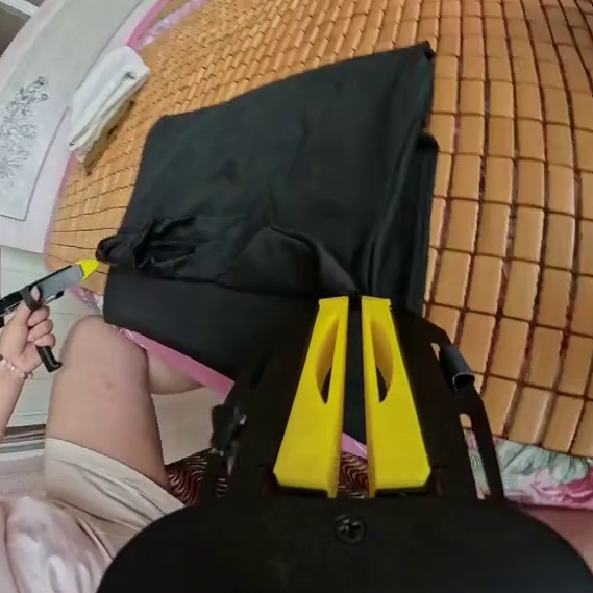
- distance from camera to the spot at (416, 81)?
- 18.1 centimeters
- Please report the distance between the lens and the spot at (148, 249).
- 33.9 centimeters
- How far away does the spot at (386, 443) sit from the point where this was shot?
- 6.2 centimeters
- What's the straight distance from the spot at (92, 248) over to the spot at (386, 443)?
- 63.5 centimeters
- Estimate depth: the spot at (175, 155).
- 36.1 centimeters
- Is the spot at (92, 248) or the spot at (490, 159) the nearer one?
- the spot at (490, 159)
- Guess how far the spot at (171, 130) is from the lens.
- 38.8 centimeters
